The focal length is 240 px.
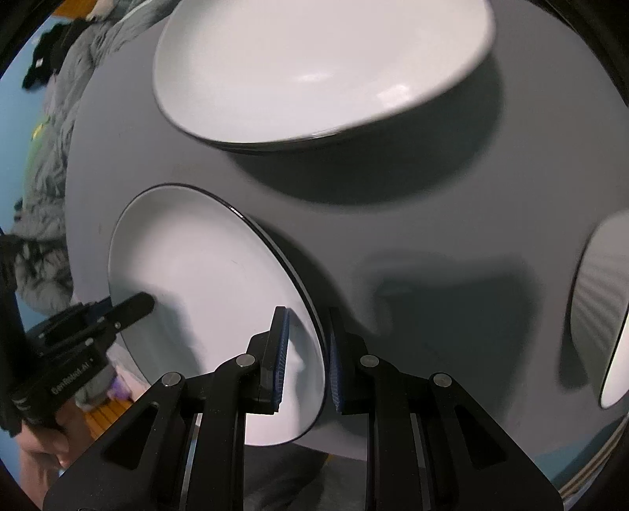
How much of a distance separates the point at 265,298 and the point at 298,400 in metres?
0.06

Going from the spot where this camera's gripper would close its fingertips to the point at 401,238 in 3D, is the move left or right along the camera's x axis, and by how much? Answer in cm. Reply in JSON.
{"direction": "right", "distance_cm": 4.4}

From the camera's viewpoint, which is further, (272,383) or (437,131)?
(437,131)

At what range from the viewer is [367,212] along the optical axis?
0.11 meters

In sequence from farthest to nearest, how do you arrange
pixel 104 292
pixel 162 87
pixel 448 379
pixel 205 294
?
pixel 104 292
pixel 205 294
pixel 162 87
pixel 448 379

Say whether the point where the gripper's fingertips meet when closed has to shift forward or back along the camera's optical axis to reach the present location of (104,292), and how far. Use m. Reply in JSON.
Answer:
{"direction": "forward", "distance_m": 0.090}

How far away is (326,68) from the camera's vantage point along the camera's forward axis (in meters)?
0.09

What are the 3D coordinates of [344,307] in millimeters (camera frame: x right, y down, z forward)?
(20, 27, 126)

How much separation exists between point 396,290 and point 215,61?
0.16 metres

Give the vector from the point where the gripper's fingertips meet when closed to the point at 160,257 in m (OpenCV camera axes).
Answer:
(-0.098, -0.035, 0.012)

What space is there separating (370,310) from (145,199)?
0.454ft

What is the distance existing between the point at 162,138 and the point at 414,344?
0.716ft

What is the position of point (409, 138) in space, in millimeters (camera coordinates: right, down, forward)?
(49, -56, 98)

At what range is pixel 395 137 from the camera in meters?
0.10

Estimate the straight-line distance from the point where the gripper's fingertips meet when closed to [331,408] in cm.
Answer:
7.5

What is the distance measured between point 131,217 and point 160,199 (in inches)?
1.10

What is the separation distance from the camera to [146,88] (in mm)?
141

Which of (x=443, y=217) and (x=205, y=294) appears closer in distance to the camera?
(x=443, y=217)

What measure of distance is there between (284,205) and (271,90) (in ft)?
0.20

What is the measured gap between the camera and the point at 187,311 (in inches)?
5.98

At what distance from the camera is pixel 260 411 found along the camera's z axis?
0.06 meters

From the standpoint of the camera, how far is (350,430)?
0.475 feet

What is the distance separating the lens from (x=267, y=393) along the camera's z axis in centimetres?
6.4

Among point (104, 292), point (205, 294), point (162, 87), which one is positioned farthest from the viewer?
point (104, 292)

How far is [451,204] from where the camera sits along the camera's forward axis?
0.10m

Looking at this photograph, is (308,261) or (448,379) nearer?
(448,379)

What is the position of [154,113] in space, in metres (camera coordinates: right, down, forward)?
(-0.123, -0.115, 0.143)
